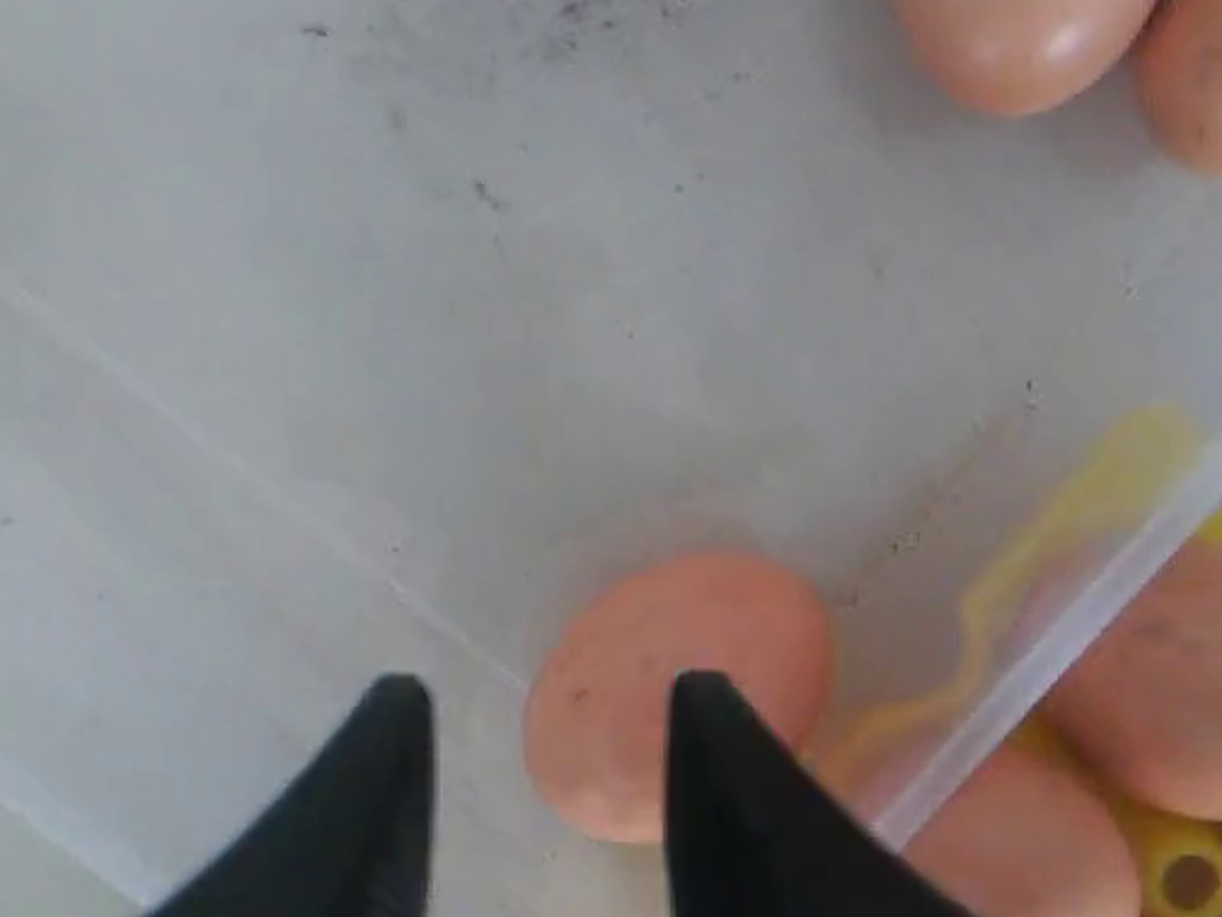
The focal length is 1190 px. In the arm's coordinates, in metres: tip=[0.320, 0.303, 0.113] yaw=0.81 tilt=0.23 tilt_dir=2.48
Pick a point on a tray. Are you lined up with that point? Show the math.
Tray: at (1191, 869)
Spot straight below the gripper: (556, 534)
Gap right in the image ≈ 0.102 m
Gap up in the image ≈ -0.042 m
Image right, in the arm's axes = (cos(yaw), sin(yaw)) = (cos(0.81), sin(0.81)) = (0.689, 0.724)
Image up, in the arm's axes = (-sin(yaw), cos(yaw)) = (-0.724, 0.689)
Move = gap right × image right + gap up × image up = 0.102 × (0.689, 0.724) + (-0.042) × (-0.724, 0.689) = (0.101, 0.045) m
Target = tip + move = (0.320, 0.303) + (0.101, 0.045) = (0.421, 0.348) m
Distance to move = √(0.101² + 0.045²) = 0.111 m
Lined up (within 0.02 m)? 0.111 ≥ 0.02, so no
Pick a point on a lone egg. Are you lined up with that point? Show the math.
Lone egg: at (744, 627)
Spot straight below the gripper: (556, 534)
Gap right in the image ≈ 0.032 m
Gap up in the image ≈ -0.009 m
Image right, in the arm's axes = (cos(yaw), sin(yaw)) = (cos(0.81), sin(0.81)) = (0.689, 0.724)
Image up, in the arm's axes = (-sin(yaw), cos(yaw)) = (-0.724, 0.689)
Move = gap right × image right + gap up × image up = 0.032 × (0.689, 0.724) + (-0.009) × (-0.724, 0.689) = (0.029, 0.017) m
Target = tip + move = (0.320, 0.303) + (0.029, 0.017) = (0.349, 0.320) m
Distance to move = √(0.029² + 0.017²) = 0.034 m
Lined up (within 0.02 m)? 0.034 ≥ 0.02, so no
